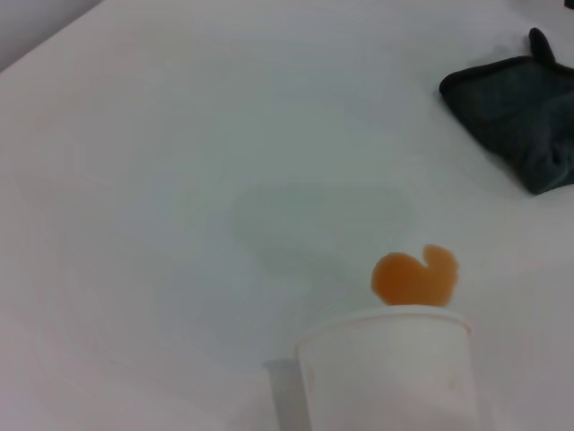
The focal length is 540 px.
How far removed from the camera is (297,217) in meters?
0.312

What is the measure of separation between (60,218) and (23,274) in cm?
3.7

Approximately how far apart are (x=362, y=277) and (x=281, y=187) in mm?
75

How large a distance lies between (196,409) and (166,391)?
0.016 metres

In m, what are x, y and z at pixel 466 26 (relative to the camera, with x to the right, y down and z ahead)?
(0.150, -0.155, 0.447)

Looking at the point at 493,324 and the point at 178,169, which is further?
the point at 178,169

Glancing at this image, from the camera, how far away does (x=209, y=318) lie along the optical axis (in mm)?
270

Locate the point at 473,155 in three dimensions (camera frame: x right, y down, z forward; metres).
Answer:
(0.125, -0.040, 0.356)

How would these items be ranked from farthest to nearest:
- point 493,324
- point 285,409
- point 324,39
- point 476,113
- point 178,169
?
1. point 324,39
2. point 476,113
3. point 178,169
4. point 493,324
5. point 285,409

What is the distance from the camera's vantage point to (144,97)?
36.1 centimetres

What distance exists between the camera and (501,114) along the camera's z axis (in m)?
0.363

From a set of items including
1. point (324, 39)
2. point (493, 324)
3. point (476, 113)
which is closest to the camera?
point (493, 324)

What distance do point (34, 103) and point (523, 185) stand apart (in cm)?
31.1

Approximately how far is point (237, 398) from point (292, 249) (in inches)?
3.40

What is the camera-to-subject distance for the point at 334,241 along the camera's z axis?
304 mm

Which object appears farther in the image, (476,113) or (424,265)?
(476,113)

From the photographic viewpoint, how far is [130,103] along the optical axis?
356 millimetres

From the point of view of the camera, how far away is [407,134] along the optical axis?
36.3cm

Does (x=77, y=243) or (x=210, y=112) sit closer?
(x=77, y=243)

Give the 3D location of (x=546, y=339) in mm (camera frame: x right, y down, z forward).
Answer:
(134, 62, 279)

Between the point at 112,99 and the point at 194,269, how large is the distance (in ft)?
0.467

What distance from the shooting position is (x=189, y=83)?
1.226 ft

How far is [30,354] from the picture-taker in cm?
25.1
